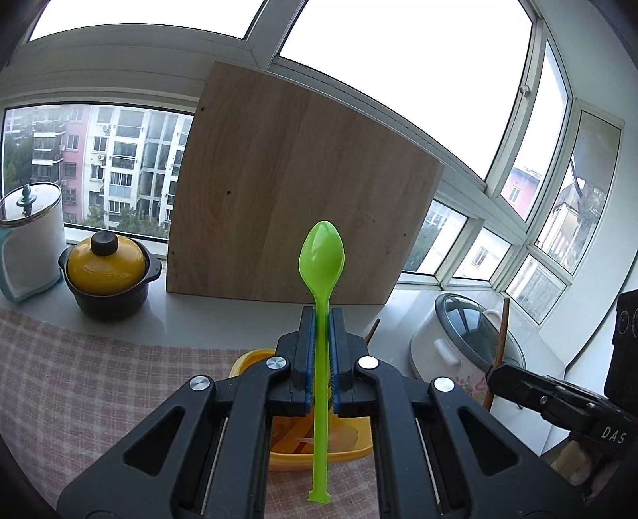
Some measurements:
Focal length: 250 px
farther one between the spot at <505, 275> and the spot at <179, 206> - the spot at <505, 275>
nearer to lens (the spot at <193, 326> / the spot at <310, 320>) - the spot at <310, 320>
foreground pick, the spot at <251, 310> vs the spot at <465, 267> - the spot at <251, 310>
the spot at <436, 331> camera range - 40.7cm
